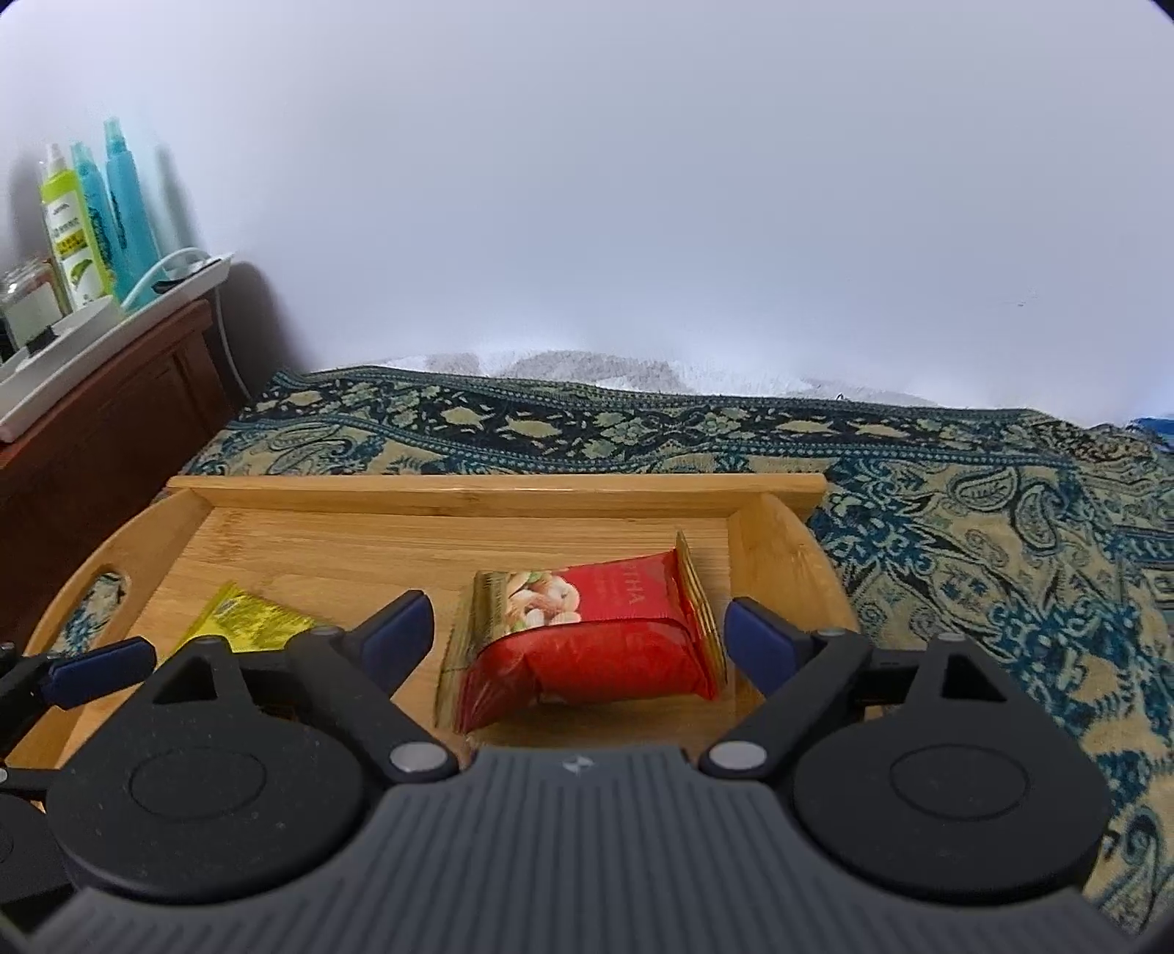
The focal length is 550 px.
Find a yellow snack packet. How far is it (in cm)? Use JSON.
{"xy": [254, 624], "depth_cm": 18.9}
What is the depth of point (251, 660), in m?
0.078
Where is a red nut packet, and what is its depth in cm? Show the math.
Pixel: (613, 630)
Edge pixels: (447, 649), (712, 614)
Size in pixels = sqrt((712 - 447)^2 + (649 - 614)^2) = 267 px
Actual size ≈ 7.4 cm
Depth = focal length * actual size / size in pixels = 550 * 7.4 / 267 = 15.2 cm
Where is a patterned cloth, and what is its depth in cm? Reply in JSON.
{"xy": [1025, 531], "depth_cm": 21.2}
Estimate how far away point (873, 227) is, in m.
0.306
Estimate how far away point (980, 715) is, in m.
0.054
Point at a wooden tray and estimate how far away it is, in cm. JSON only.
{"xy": [332, 548], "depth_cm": 24.2}
